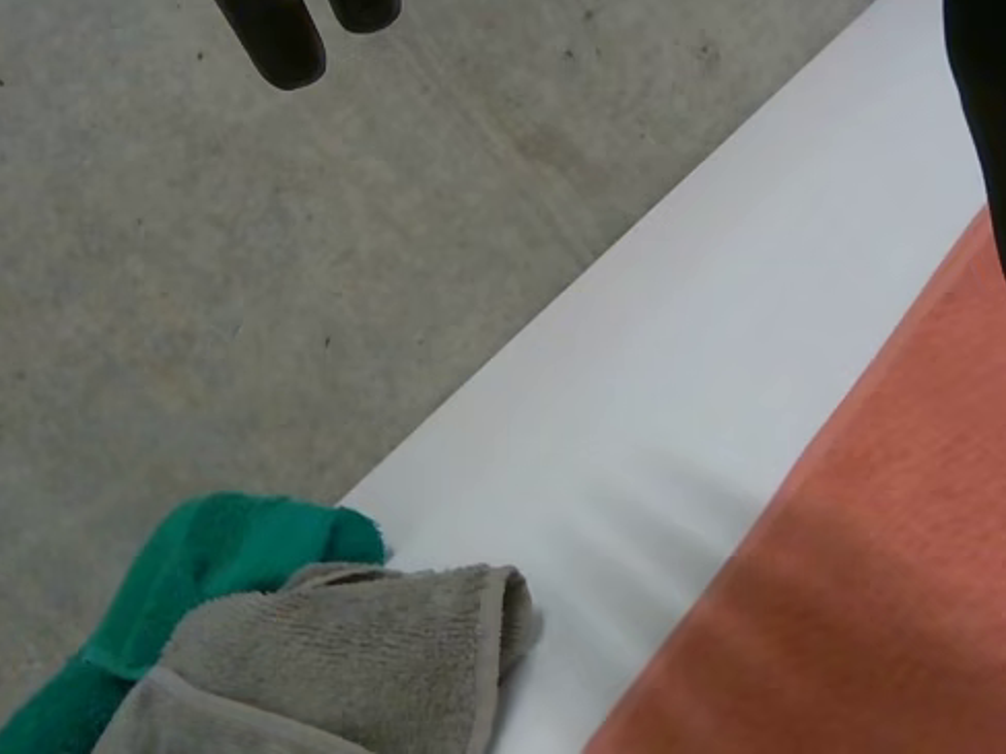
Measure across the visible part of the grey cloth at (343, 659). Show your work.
Real span ≈ 14.9 cm
Edges: (161, 659), (518, 659)
Span in pixels = 518 - 161 = 357 px
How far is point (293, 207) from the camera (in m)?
0.613
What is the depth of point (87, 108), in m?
0.556
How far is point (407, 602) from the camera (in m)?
0.306
